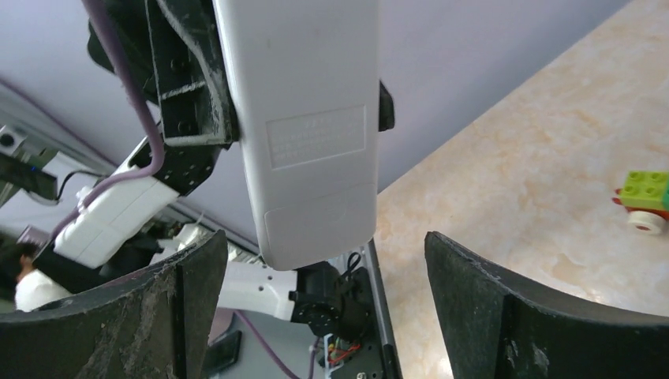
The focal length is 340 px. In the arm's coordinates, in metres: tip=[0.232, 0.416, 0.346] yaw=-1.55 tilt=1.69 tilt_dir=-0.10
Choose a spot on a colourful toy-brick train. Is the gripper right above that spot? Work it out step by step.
Colourful toy-brick train: at (642, 193)
Where the gripper would land: (325, 238)
Offset right in the image ≈ 0.154 m
Offset up in the image ≈ 0.144 m
Image right, in the arm's axes = (cos(yaw), sin(yaw)) = (cos(-1.55), sin(-1.55)) = (0.021, -1.000)
Image up, in the arm's axes = (-sin(yaw), cos(yaw)) = (1.000, 0.021)
Move = offset right × image right + offset up × image up = 0.154 × (0.021, -1.000) + 0.144 × (1.000, 0.021) = (0.147, -0.151) m
Target = tip + move = (0.232, 0.416) + (0.147, -0.151) = (0.379, 0.265) m
Length of the move = √(0.147² + (-0.151)²) = 0.211 m
Lined up (within 0.02 m)? 0.211 ≥ 0.02, so no
